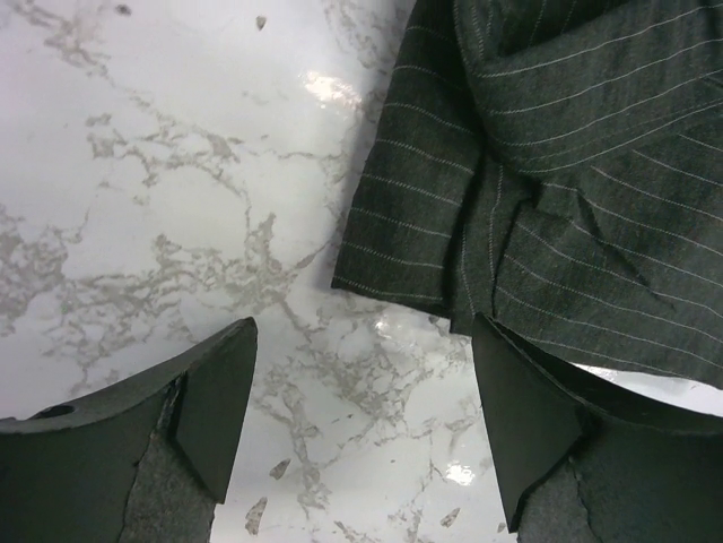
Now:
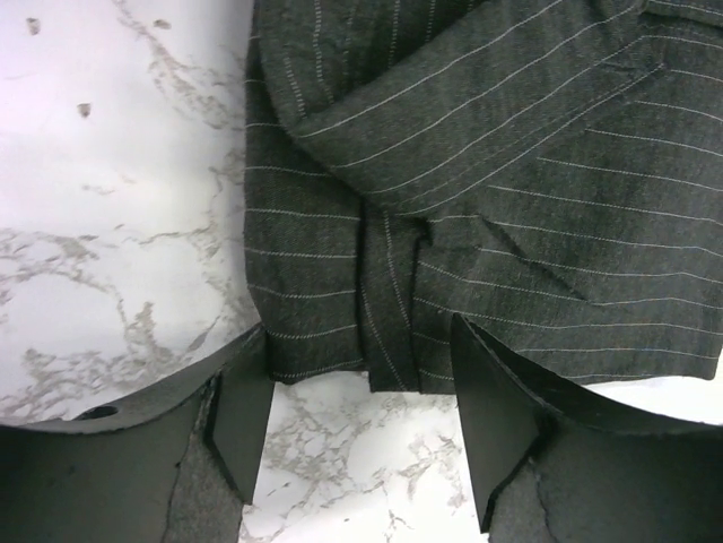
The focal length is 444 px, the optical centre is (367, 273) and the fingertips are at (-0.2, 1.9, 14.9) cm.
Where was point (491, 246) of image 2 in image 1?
[578, 221]
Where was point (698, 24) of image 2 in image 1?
out of view
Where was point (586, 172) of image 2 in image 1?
[669, 172]
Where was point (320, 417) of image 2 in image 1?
[392, 357]
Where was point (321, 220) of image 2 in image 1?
[445, 165]
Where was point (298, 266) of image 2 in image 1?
[419, 201]
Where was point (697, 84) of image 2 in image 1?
out of view
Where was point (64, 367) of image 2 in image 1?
[187, 259]
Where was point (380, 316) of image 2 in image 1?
[470, 265]
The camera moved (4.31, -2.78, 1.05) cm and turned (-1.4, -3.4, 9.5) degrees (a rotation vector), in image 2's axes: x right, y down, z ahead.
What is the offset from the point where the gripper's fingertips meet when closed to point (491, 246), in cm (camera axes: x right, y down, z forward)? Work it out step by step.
Match in image 1: (578, 221)
Lens distortion: small
Without the rotation = (578, 221) rotated by (1.4, 3.4, -9.5) degrees = (599, 171)
Shift in x = 599 - 491 = 108 px
Pixels from centre = 599 - 367 = 232 px
Depth = (focal length * move right - pixels from centre * move ahead) / shift = (444 * 4.31 - 232 * 1.05) / 108 = (1913.64 - 243.6) / 108 = 1670.04 / 108 = 15.5 cm
Right of the camera = (x - centre x) * depth / focal length = (491 - 367) * 15.5 / 444 = 4.3 cm
Down from the camera = (y - centre y) * depth / focal length = (246 - 273) * 15.5 / 444 = -0.9 cm
Offset = (right, down, depth) - fingertips = (4.3, -0.9, 15.5) - (-0.2, 1.9, 14.9) = (4.5, -2.8, 0.6) cm
Between the fingers? no
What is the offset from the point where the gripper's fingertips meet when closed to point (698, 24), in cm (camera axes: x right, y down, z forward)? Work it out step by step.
Match in image 1: out of view, so can't triangulate
Depth by eye ~ 14.1 cm
Right of the camera = (x - centre x) * depth / focal length = (698 - 367) * 14.1 / 444 = 10.5 cm
Down from the camera = (y - centre y) * depth / focal length = (24 - 273) * 14.1 / 444 = -7.9 cm
Offset = (right, down, depth) - fingertips = (10.5, -7.9, 14.1) - (-0.2, 1.9, 14.9) = (10.7, -9.8, -0.8) cm
Between the fingers? no
